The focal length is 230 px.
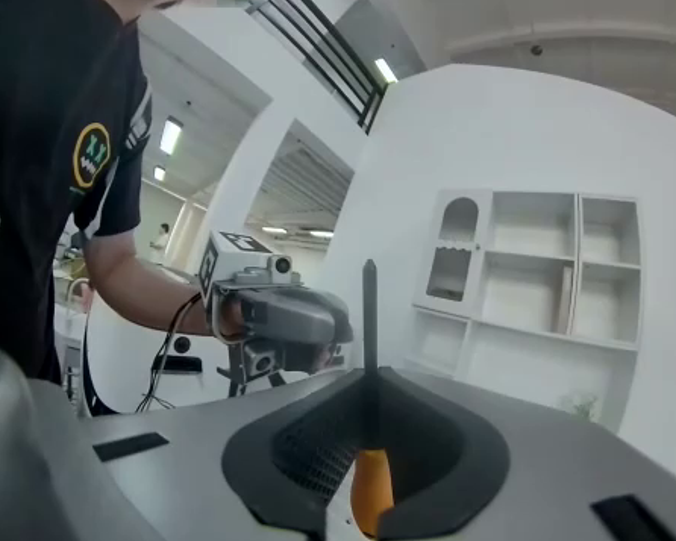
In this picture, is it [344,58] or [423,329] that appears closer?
[423,329]

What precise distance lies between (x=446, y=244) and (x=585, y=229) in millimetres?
802

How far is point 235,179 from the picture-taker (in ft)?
4.56

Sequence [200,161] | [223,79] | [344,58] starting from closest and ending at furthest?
1. [223,79]
2. [344,58]
3. [200,161]

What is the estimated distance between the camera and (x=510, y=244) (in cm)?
104.3

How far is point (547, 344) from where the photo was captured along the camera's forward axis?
784 millimetres

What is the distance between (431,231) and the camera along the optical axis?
1.12 m

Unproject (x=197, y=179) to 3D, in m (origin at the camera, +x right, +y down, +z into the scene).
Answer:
(-2.598, -1.583, 3.787)

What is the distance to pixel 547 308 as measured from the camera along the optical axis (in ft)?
2.76

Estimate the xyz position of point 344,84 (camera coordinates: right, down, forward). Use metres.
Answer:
(-0.004, -2.108, 2.147)

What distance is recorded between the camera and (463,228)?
1.07 meters

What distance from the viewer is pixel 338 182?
8.500 feet

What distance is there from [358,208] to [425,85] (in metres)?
1.59

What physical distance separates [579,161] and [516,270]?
2.714 feet

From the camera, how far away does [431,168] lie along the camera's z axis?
1.50m

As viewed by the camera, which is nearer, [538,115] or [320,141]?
[538,115]

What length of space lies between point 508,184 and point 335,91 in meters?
2.03

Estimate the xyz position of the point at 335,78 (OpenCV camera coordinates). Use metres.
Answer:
(-0.113, -2.160, 2.113)

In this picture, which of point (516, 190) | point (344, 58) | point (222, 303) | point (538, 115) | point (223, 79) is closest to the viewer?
point (222, 303)

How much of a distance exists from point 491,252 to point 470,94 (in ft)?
5.32

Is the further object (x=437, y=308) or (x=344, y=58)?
(x=344, y=58)

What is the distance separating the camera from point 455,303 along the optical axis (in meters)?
0.94

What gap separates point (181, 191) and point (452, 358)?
19.615ft
